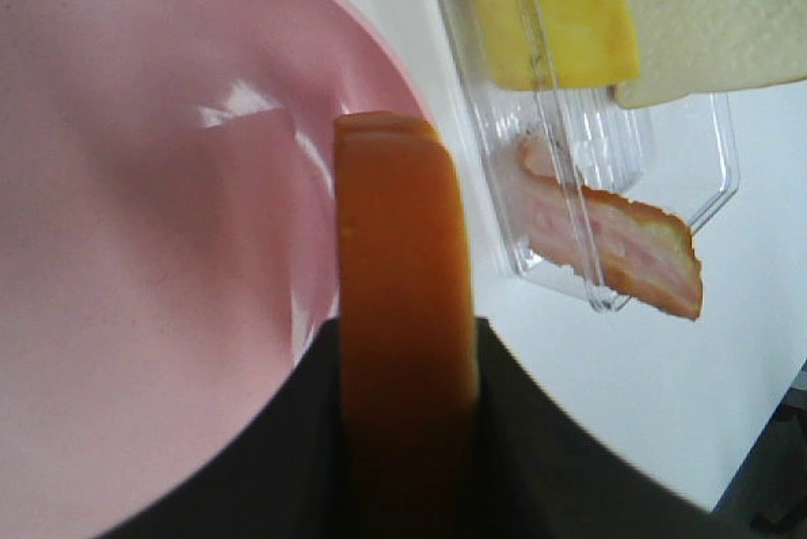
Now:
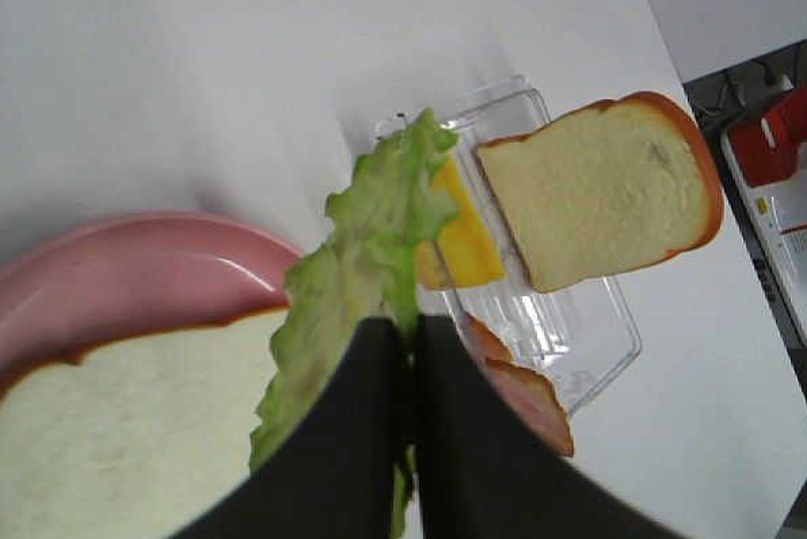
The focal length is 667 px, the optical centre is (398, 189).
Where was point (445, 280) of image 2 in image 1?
[541, 77]
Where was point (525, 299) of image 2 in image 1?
[598, 117]
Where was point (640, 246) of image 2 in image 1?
[791, 53]
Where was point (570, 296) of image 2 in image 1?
[649, 118]
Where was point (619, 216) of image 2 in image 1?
[771, 9]
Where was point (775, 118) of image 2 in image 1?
out of view
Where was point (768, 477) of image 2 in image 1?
[796, 323]
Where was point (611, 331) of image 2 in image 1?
[698, 162]
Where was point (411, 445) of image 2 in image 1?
on the gripper
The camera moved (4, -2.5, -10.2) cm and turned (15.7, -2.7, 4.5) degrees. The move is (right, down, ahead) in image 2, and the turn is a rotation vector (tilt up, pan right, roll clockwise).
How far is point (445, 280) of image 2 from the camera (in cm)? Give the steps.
In image 1: (541, 77)
Lens distortion: small
Without the rotation = (541, 77) rotated by (-15.7, 2.7, -4.5) degrees = (571, 249)
Shift in x = 571 − 445 = 126 px
Pixels from centre = 571 − 398 = 173 px
Depth = (focal length × move right − pixels from centre × move ahead) ÷ shift = (667 × 4 − 173 × (-10.2)) ÷ 126 = (2668 − (-1764.6)) ÷ 126 = 4432.6 ÷ 126 = 35.2 cm
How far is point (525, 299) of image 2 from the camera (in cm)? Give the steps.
In image 1: (598, 117)
Lens distortion: small
Without the rotation = (598, 117) rotated by (-15.7, 2.7, -4.5) degrees = (635, 284)
Shift in x = 635 − 525 = 110 px
Pixels from centre = 635 − 398 = 237 px
Depth = (focal length × move right − pixels from centre × move ahead) ÷ shift = (667 × 4 − 237 × (-10.2)) ÷ 110 = (2668 − (-2417.4)) ÷ 110 = 5085.4 ÷ 110 = 46.2 cm
